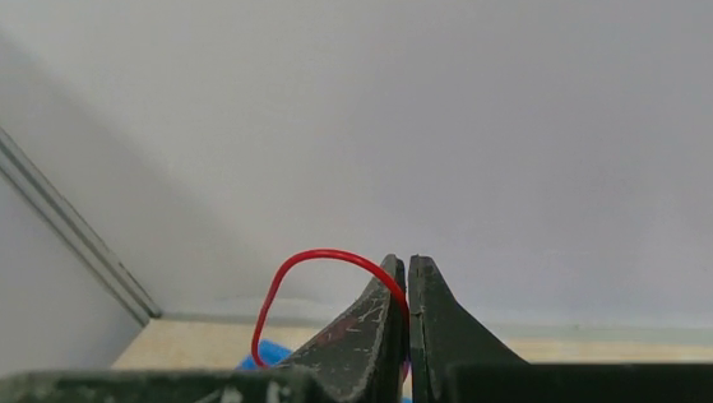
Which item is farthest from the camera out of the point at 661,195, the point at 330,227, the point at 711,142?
the point at 330,227

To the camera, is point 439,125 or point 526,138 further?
point 439,125

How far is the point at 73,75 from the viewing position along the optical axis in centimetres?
68.2

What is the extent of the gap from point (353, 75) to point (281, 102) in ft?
0.318

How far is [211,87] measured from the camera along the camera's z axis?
1.971 feet

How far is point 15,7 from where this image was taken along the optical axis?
648 mm

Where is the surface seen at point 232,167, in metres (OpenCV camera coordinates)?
(-0.143, -0.040, 0.671)

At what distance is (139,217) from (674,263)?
27.35 inches

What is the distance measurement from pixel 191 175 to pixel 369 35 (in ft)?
1.109

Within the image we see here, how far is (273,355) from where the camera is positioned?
572mm

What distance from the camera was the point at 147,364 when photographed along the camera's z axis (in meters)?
0.852

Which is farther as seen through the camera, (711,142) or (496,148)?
(496,148)

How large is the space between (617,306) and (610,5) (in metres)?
0.320

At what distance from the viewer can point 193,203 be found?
75.0 centimetres

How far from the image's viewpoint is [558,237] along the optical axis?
20.78 inches

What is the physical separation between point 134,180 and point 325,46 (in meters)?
0.395

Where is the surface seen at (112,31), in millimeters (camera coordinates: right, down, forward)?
(-254, -179, 609)

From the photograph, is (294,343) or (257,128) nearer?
(257,128)

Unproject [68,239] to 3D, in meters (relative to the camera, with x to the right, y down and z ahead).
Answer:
(-0.429, 0.056, 0.886)

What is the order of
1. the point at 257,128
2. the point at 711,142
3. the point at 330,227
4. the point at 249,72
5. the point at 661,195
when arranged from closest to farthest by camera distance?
the point at 711,142, the point at 661,195, the point at 249,72, the point at 257,128, the point at 330,227

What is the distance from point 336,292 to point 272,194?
0.560 ft

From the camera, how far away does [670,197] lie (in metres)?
0.445

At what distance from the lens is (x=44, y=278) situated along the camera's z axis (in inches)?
34.16
